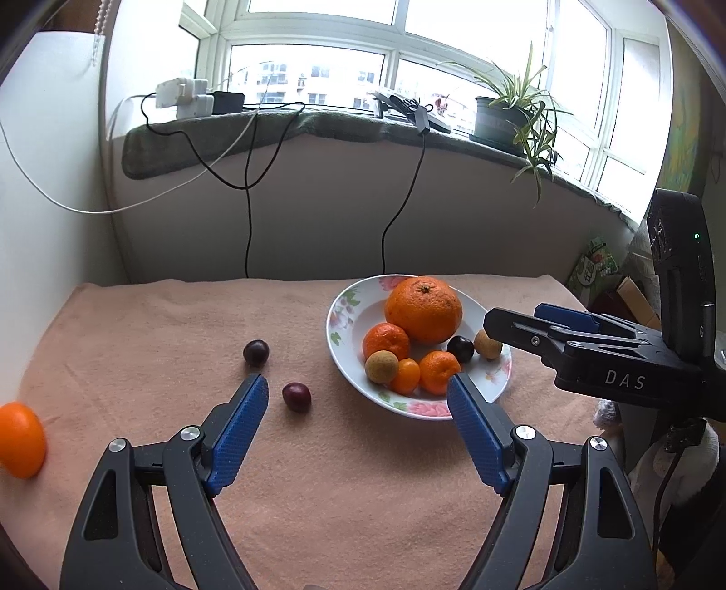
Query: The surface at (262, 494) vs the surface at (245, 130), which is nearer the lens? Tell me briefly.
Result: The surface at (262, 494) is nearer.
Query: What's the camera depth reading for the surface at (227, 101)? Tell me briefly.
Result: 13.1 in from the camera.
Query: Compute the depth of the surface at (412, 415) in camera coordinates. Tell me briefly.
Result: About 7.0 in from the camera.
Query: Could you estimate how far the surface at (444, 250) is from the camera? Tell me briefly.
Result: Approximately 20.8 in.
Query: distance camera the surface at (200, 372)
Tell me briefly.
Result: 8.3 in or so.
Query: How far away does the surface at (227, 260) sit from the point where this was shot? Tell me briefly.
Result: The depth is 17.1 in.
